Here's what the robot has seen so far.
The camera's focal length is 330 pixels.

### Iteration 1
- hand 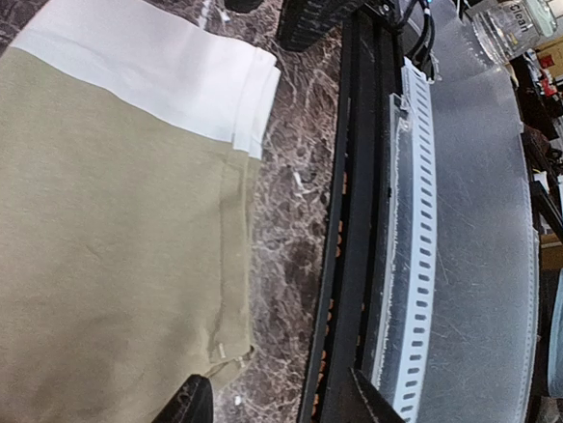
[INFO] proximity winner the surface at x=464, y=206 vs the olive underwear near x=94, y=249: the olive underwear near x=94, y=249
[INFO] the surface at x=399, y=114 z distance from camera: 27.5 cm
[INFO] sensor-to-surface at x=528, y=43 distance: 48.2 cm
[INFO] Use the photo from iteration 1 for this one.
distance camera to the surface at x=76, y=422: 10.9 cm

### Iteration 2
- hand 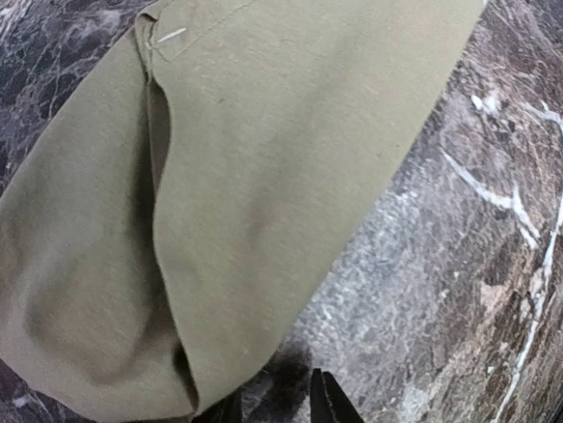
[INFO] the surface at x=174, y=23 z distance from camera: 7.8 cm
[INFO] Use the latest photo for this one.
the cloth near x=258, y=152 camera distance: 8.1 cm
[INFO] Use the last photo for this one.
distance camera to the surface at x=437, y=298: 10.9 cm
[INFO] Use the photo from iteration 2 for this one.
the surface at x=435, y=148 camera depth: 10.9 cm
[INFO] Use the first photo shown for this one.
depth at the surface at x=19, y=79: 11.9 cm
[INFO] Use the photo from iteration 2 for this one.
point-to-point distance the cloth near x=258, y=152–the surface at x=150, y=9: 5.2 cm
